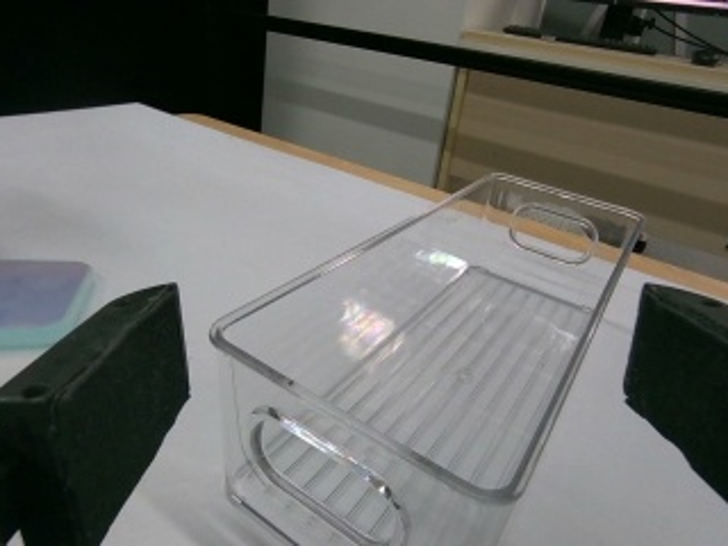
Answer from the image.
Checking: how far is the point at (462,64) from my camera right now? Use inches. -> 44
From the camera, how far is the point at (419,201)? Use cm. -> 49
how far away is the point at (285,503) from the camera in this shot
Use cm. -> 16
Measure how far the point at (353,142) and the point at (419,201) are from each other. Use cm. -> 127
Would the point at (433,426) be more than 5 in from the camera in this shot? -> Yes.
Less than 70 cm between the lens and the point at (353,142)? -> No.
